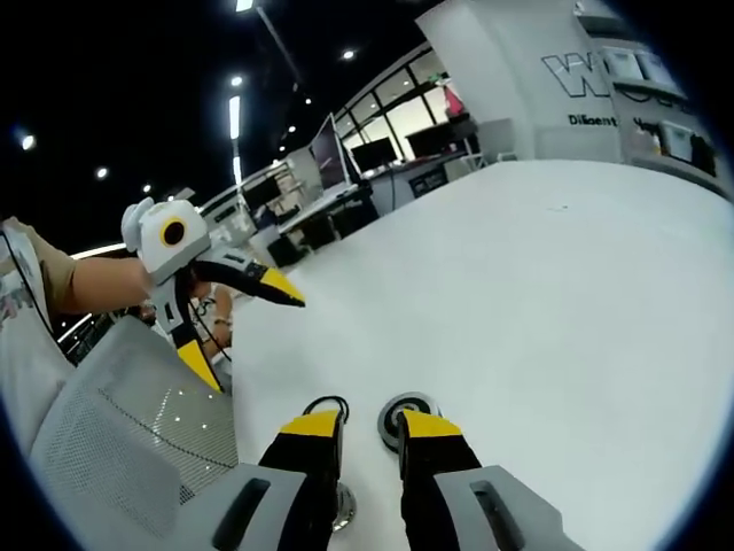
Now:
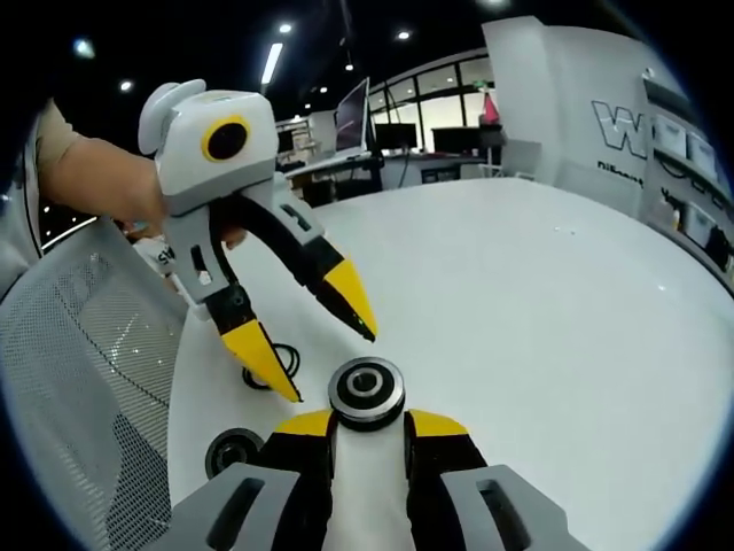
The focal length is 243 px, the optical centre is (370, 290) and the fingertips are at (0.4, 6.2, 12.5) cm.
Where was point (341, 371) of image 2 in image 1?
[386, 409]
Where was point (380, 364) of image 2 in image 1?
[415, 397]
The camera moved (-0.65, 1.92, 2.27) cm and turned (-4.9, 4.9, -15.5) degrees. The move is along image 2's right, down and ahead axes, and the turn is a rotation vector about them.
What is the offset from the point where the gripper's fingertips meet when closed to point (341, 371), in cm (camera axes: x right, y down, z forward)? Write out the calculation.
Match in image 1: (386, 409)
Lens distortion: too large to triangulate
Estimated depth: about 13.4 cm
Right of the camera: about -1.7 cm
Down from the camera: about 4.6 cm
Offset = (right, down, depth) - fingertips = (-1.7, 4.6, 13.4) - (0.4, 6.2, 12.5) = (-2.1, -1.6, 0.9) cm
Between the fingers? maybe
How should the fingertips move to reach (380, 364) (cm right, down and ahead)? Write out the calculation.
Match in image 1: (415, 397)
Lens distortion: too large to triangulate
Estimated depth: about 13.4 cm
Right of the camera = (x - centre x) * depth / focal length = (380 - 370) * 13.4 / 243 = 0.6 cm
Down from the camera = (y - centre y) * depth / focal length = (364 - 290) * 13.4 / 243 = 4.1 cm
Offset = (right, down, depth) - fingertips = (0.6, 4.1, 13.4) - (0.4, 6.2, 12.5) = (0.2, -2.1, 0.9) cm
Between the fingers? no
